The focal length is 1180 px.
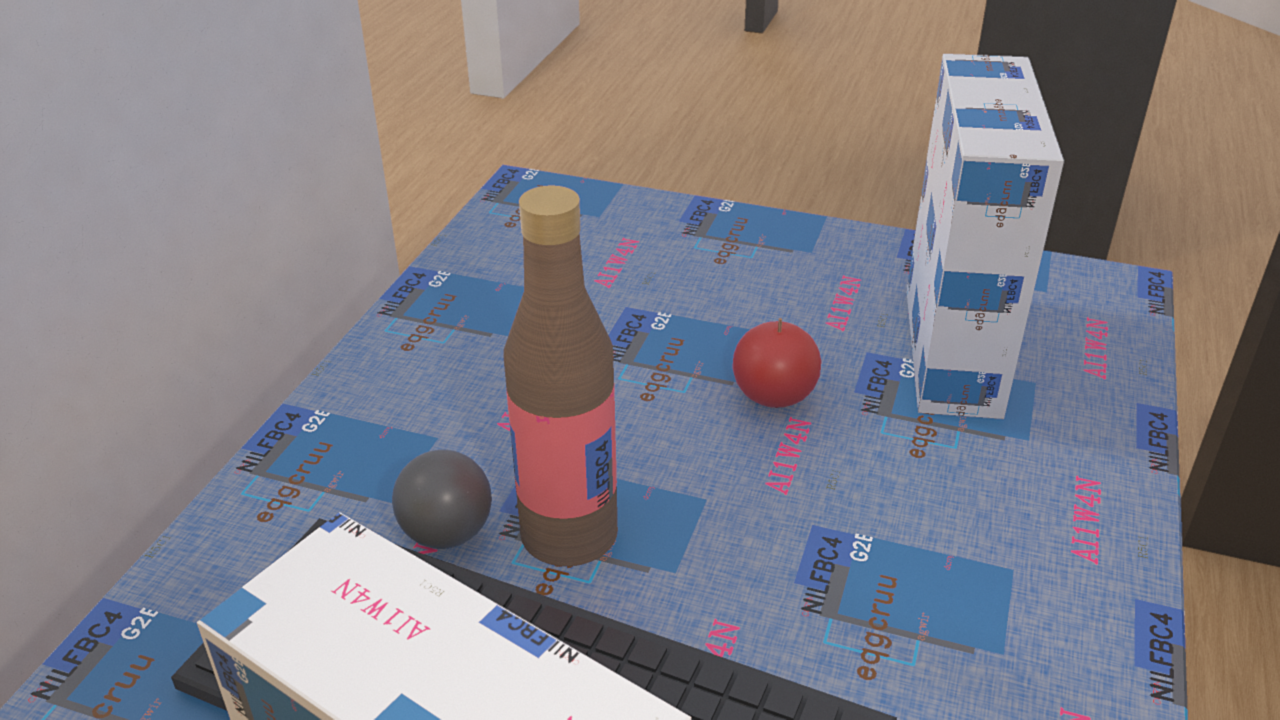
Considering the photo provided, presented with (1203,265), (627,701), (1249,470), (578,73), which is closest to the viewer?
(627,701)

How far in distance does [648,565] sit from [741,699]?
120 mm

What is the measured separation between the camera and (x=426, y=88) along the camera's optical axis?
11.385 ft

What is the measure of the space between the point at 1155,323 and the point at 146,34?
0.77 metres

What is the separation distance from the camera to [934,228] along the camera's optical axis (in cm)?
79.8

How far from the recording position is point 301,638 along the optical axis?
0.40 m

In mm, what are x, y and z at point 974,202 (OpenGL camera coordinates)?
(202, 95, -713)

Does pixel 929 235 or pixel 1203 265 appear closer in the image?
pixel 929 235

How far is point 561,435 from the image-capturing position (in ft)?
2.10

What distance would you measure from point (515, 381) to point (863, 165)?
2573mm

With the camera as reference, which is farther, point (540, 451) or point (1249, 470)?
point (1249, 470)

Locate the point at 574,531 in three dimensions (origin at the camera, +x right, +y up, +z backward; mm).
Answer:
(-38, -100, -686)

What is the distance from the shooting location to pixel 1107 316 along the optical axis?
2.973ft

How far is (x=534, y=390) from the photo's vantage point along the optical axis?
625mm

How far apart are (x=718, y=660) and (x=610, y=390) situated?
156 mm

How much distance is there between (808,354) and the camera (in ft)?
2.60

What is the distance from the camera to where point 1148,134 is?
3199 millimetres
